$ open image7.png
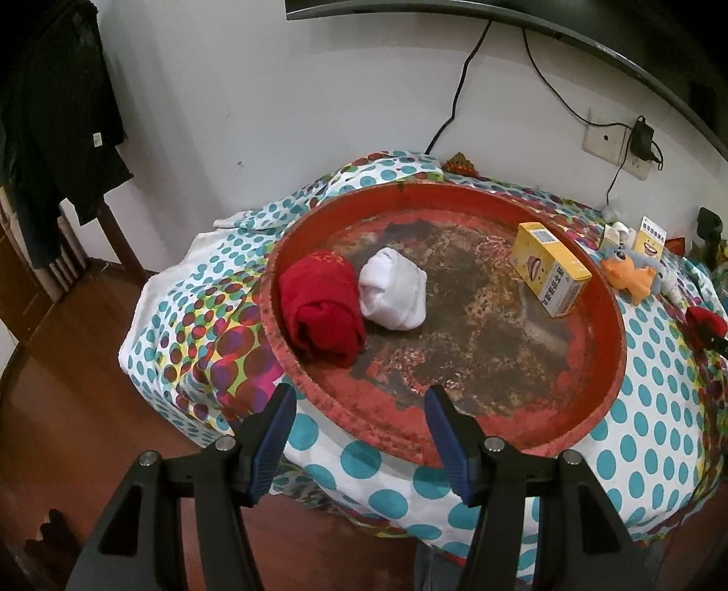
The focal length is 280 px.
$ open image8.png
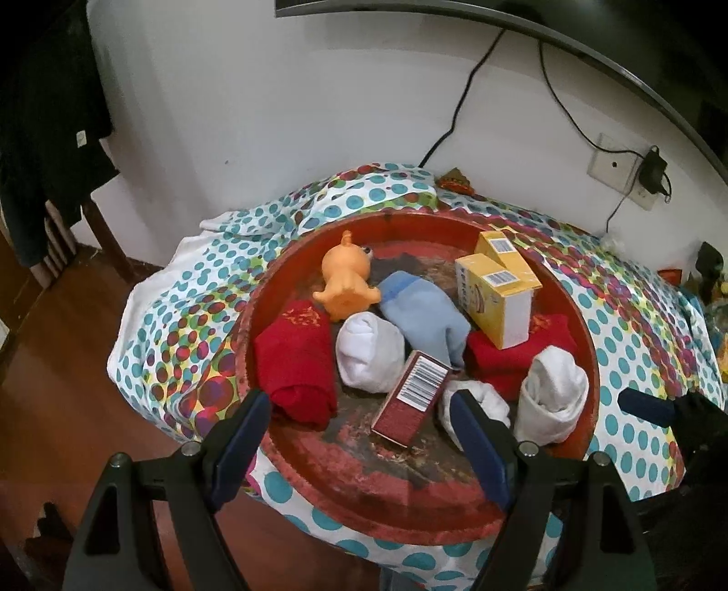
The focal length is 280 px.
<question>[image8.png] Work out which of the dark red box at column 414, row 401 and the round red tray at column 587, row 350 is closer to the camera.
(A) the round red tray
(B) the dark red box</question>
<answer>B</answer>
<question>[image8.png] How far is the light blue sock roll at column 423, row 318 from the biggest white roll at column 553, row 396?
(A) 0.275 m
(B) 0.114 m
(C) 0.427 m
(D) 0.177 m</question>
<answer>B</answer>
